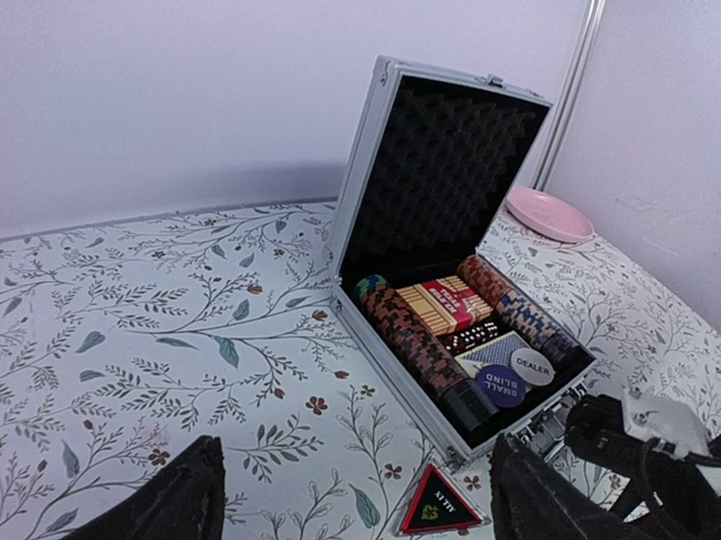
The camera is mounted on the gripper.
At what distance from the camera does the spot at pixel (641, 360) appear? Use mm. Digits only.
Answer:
394
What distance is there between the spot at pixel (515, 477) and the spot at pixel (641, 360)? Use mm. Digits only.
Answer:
466
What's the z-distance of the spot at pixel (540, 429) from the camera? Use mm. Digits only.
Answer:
296
